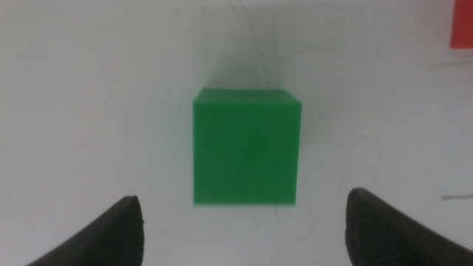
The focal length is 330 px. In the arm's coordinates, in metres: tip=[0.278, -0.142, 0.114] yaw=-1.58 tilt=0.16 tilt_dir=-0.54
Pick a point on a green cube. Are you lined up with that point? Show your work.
Green cube: pixel (247, 119)
Spot straight below the gripper: (238, 180)
Error right in the image ≈ 0.005 m
Error up in the image ≈ 0.029 m
Image right, in the arm's axes = (cos(yaw), sin(yaw)) = (cos(-1.58), sin(-1.58)) = (-0.009, -1.000)
Image up, in the arm's axes = (-sin(yaw), cos(yaw)) = (1.000, -0.009)
Move = error right · image right + error up · image up = 0.005 · (-0.009, -1.000) + 0.029 · (1.000, -0.009) = (0.029, -0.005) m
New position = tip + move = (0.278, -0.142) + (0.029, -0.005) = (0.307, -0.147) m
Distance to move = √(0.029² + (-0.005)²) = 0.029 m
Lined up (within 0.02 m)? 0.029 ≥ 0.02, so no
